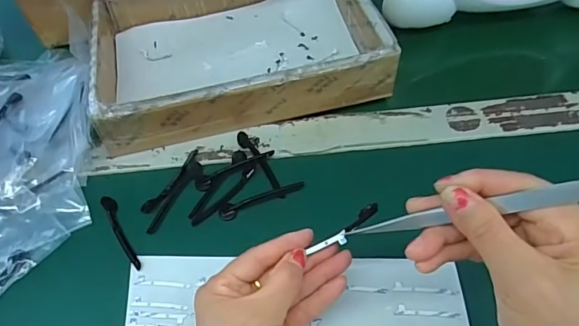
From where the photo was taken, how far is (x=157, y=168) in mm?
389

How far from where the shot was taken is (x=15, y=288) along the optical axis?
0.326m

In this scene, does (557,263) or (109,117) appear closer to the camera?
(557,263)

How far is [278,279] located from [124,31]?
350 millimetres

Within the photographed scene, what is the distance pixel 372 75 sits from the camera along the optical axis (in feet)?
1.304

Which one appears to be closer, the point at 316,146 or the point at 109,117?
the point at 109,117

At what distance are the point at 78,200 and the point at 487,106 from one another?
0.373 meters

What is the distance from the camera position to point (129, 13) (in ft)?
1.520

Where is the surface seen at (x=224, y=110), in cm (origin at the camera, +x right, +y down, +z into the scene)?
(-5.9, -4.7, 38.7)

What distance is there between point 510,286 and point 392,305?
115 mm

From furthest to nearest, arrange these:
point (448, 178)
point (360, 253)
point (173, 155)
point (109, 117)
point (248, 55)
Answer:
point (248, 55)
point (173, 155)
point (109, 117)
point (360, 253)
point (448, 178)

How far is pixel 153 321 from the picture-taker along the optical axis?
31.8 cm

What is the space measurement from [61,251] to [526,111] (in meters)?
0.418

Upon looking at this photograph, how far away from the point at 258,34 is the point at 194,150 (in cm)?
15.1

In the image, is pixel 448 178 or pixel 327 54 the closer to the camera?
pixel 448 178

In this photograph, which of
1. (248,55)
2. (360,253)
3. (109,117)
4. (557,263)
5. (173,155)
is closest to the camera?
(557,263)

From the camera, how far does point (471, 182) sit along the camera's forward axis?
0.241 metres

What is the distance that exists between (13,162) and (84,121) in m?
0.081

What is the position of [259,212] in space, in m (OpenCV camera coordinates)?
(-0.026, 0.041, 0.365)

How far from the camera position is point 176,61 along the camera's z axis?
1.463 ft

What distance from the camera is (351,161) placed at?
0.393 metres

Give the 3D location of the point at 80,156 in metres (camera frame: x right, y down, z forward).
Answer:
(-0.183, -0.006, 0.366)

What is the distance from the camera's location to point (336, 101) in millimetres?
414
